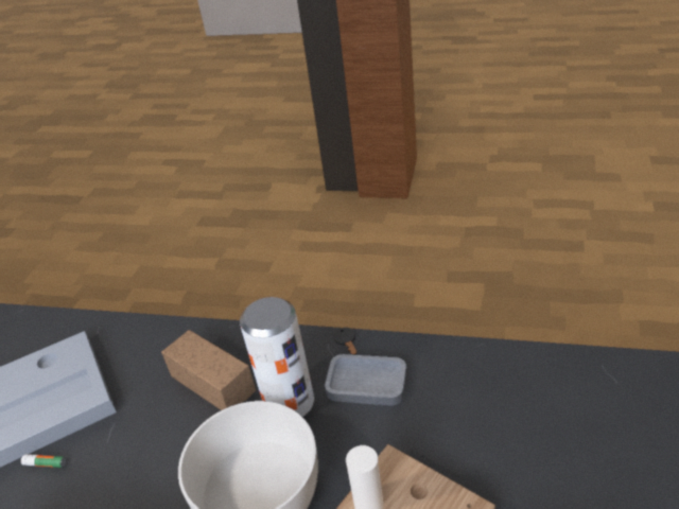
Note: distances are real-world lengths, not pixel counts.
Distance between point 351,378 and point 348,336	6 cm
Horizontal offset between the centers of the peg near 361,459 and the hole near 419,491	5 cm
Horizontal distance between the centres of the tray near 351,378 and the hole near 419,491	15 cm
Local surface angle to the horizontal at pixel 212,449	77°
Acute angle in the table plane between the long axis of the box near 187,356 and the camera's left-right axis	39°
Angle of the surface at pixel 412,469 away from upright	90°
